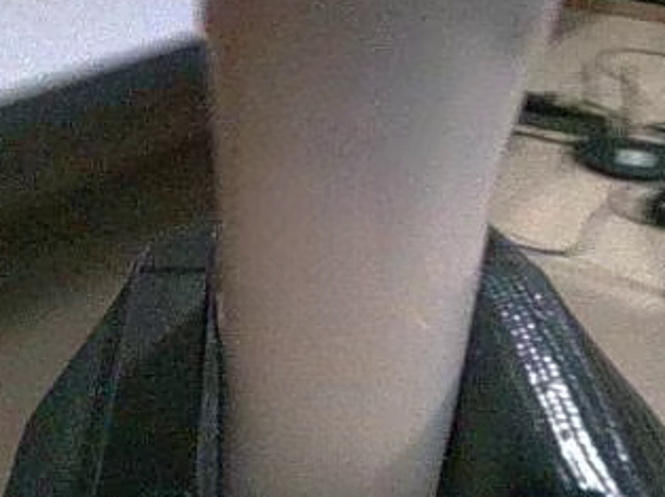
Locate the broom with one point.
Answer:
(378, 72)

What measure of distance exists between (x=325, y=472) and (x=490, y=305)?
19 mm

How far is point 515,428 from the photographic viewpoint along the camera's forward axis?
66mm

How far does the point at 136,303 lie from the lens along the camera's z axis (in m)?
0.07

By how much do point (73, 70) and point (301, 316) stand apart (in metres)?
0.30

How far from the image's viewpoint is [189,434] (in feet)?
0.20

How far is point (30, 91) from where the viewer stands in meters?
0.32

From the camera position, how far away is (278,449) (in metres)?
0.07

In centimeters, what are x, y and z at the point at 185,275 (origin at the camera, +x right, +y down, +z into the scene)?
(-1.3, 0.2, 7.8)

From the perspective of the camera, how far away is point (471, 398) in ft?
0.23

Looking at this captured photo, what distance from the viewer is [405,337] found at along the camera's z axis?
0.212 ft

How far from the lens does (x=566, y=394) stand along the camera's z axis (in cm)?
6.7

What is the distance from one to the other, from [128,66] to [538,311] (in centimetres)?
30.2

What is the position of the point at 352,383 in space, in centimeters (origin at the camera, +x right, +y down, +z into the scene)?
(0.1, 1.0, 6.5)
